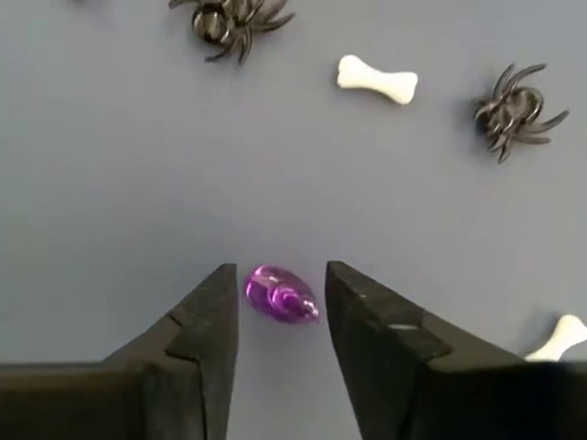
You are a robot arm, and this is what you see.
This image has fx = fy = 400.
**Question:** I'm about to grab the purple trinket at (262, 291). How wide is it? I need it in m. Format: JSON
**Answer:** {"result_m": 0.014}

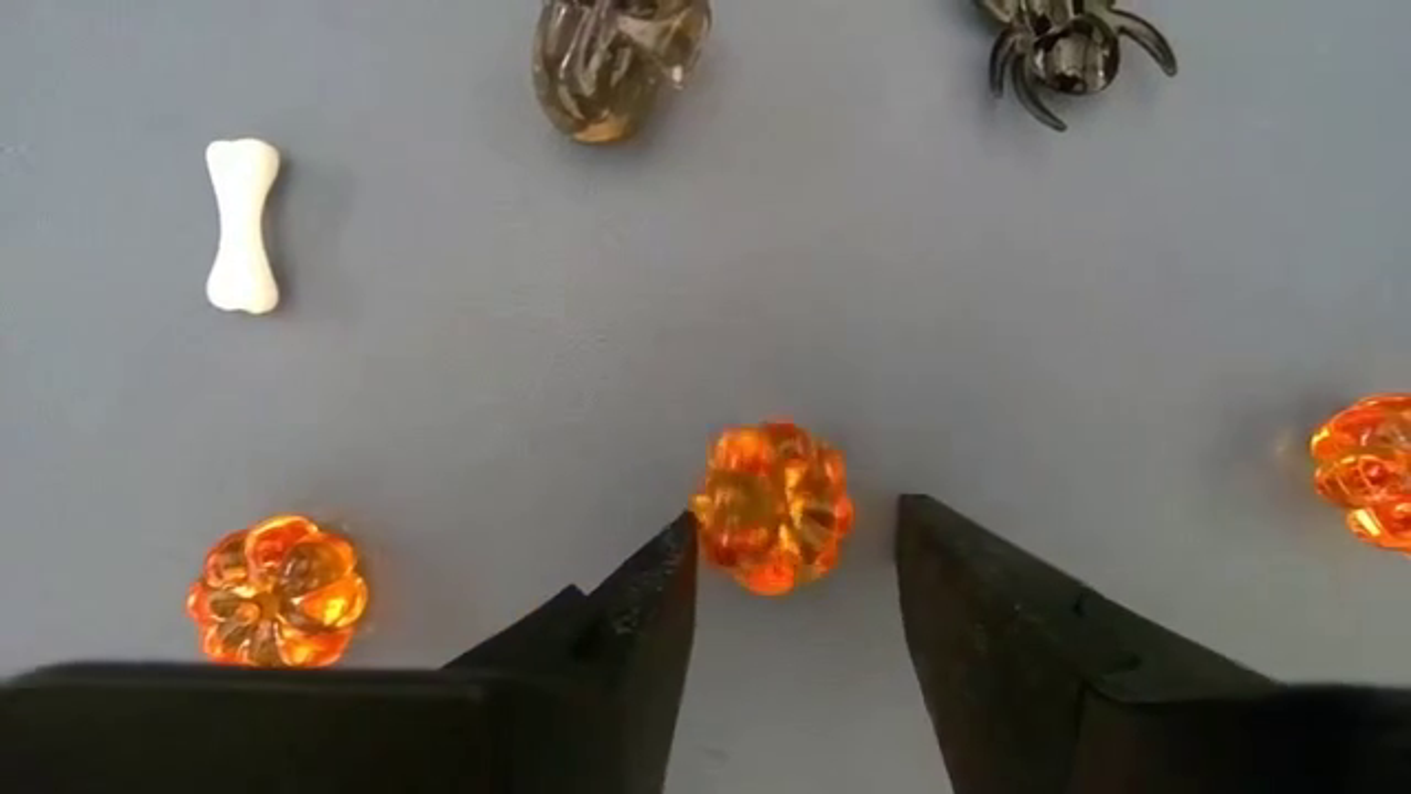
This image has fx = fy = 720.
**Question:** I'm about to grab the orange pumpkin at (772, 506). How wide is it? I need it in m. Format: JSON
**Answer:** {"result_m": 0.021}

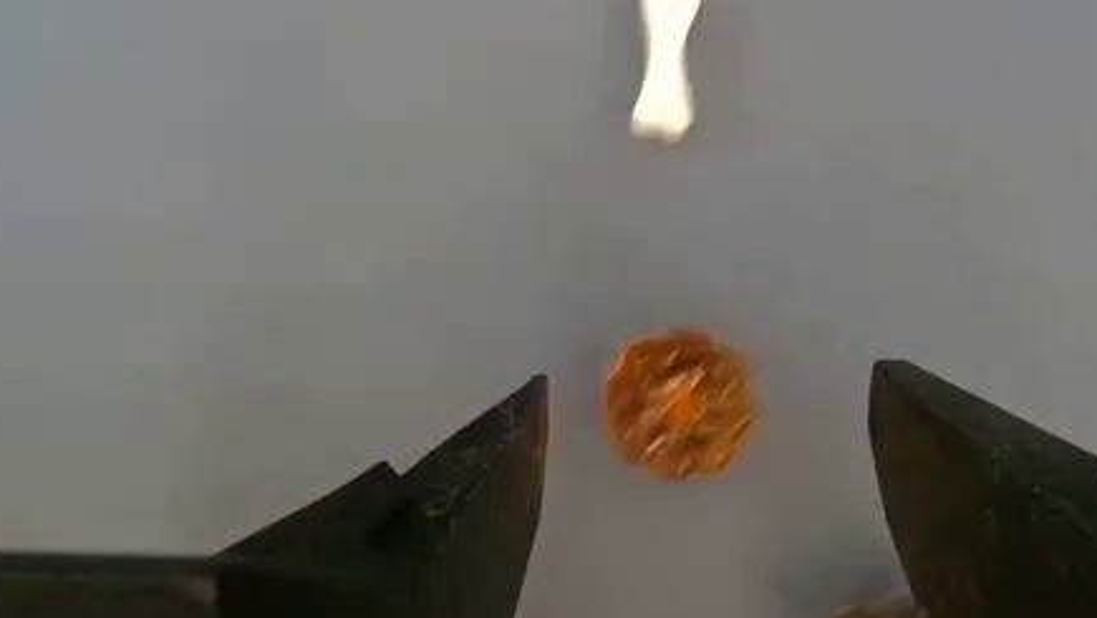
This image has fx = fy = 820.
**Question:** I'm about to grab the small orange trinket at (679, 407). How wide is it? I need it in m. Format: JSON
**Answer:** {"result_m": 0.023}

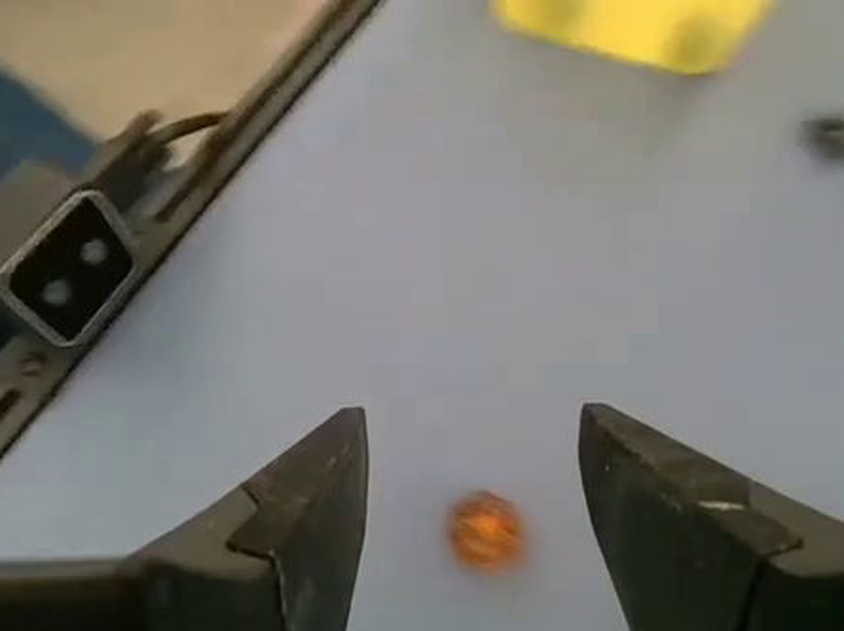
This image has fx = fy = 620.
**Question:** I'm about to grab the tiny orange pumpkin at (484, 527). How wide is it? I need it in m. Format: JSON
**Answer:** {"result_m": 0.025}

